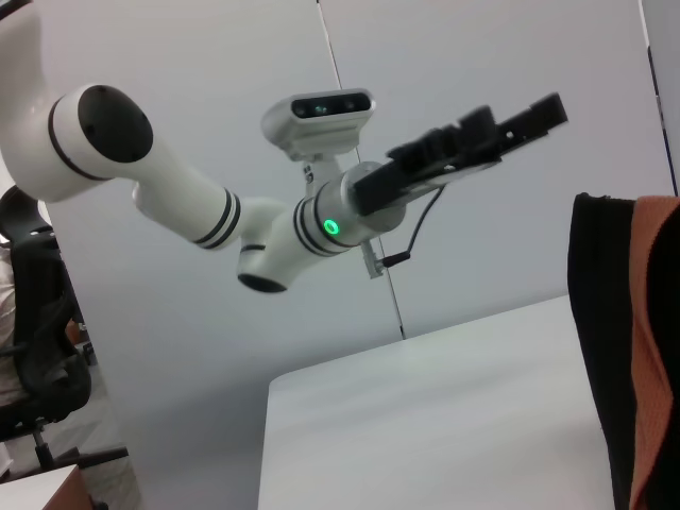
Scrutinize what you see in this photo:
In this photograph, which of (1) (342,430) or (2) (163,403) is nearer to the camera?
(1) (342,430)

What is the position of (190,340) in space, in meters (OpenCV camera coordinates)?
(-0.209, 0.112, 0.861)

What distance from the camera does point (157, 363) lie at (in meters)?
0.861

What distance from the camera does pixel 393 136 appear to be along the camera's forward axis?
2.796 ft

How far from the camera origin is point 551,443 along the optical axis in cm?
52.4

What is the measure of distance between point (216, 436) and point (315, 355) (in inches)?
6.77

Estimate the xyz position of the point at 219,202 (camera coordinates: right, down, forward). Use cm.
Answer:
(-11.2, -4.7, 56.1)

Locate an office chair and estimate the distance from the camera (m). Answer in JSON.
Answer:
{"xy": [37, 371], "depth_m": 1.873}

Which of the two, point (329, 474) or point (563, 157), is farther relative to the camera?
point (563, 157)

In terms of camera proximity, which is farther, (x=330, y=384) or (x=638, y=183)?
(x=638, y=183)

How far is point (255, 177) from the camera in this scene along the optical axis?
842 millimetres

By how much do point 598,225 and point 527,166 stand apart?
0.648 metres

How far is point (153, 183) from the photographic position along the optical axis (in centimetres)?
51.7

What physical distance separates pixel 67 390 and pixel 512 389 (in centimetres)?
165.2

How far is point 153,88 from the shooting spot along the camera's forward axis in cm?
81.6

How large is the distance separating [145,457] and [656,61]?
865 millimetres

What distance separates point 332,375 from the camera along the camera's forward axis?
812mm

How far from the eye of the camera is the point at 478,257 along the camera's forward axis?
34.86 inches
